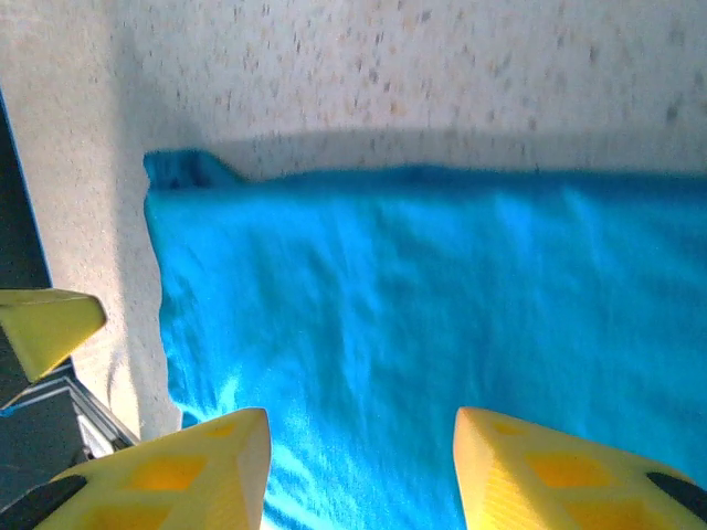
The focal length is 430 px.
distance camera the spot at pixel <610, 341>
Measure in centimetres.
11.8 cm.
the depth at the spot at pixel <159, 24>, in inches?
10.1 in.
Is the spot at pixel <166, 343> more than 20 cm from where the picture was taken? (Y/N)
Y.
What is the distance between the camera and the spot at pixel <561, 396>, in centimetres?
12.9 cm.
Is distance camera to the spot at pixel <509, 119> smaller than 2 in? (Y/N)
N.
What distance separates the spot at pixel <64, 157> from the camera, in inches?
17.4 in.
